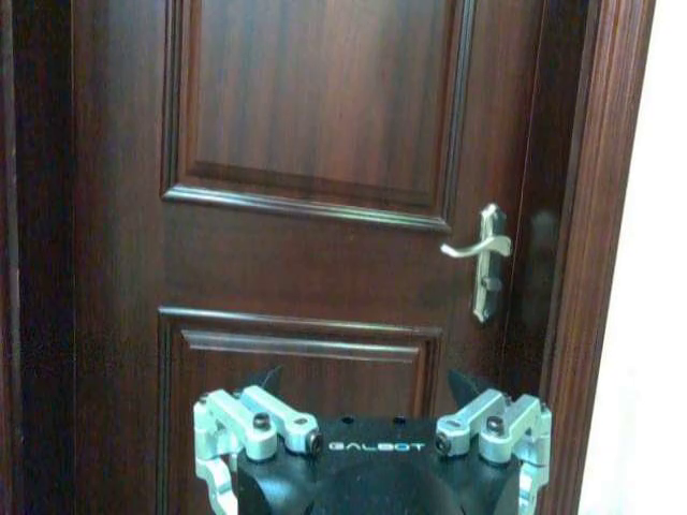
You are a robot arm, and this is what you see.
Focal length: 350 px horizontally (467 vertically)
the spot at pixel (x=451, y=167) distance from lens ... 22.8 inches
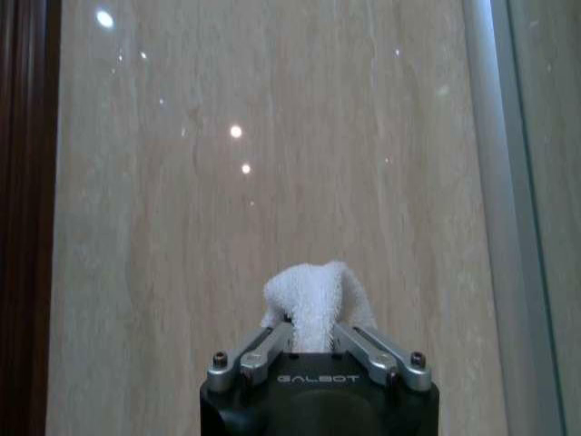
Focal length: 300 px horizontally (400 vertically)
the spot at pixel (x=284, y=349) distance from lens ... 7.2 inches
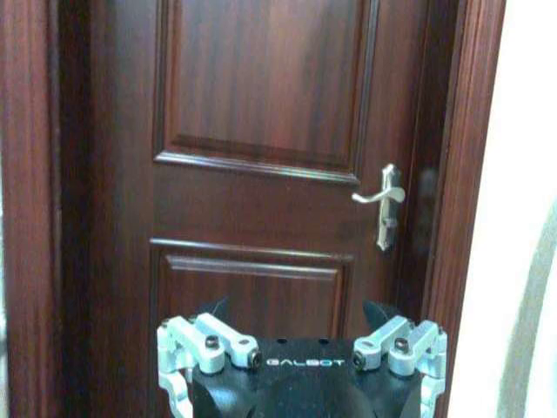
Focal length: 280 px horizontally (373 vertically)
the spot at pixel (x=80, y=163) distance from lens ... 21.4 inches
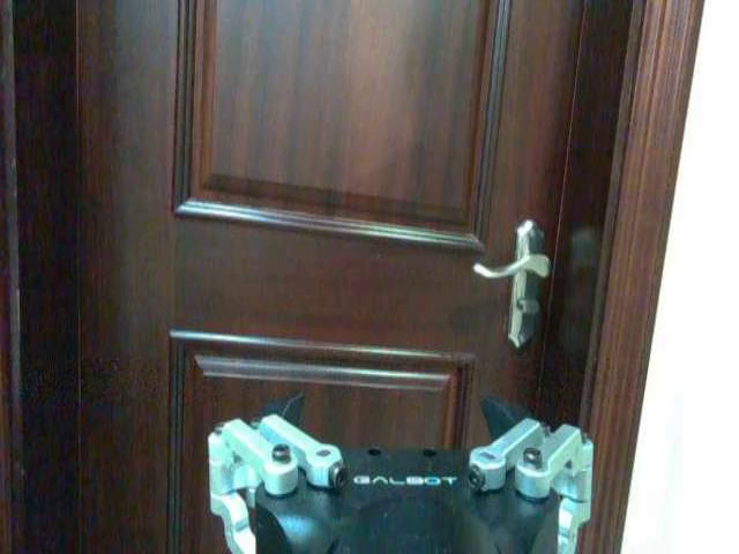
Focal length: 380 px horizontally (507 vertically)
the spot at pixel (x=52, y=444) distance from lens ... 19.1 inches
